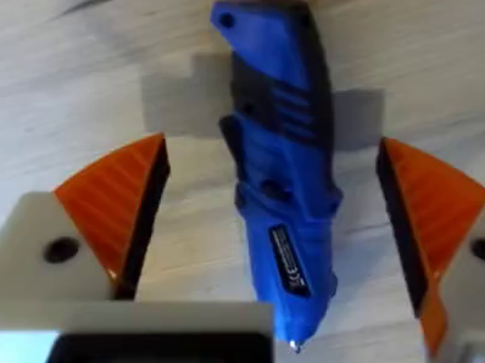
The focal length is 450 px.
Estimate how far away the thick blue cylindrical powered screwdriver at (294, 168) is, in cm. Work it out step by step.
Actual span: about 4.8 cm
Edges: (237, 173), (331, 165)
Span in pixels = sqrt((331 - 237)^2 + (173 - 165)^2) = 94 px
Distance = focal length * actual span / span in pixels = 450 * 4.8 / 94 = 23.0 cm
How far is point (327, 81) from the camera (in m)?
0.211
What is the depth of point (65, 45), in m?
0.229
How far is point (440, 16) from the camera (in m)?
0.223
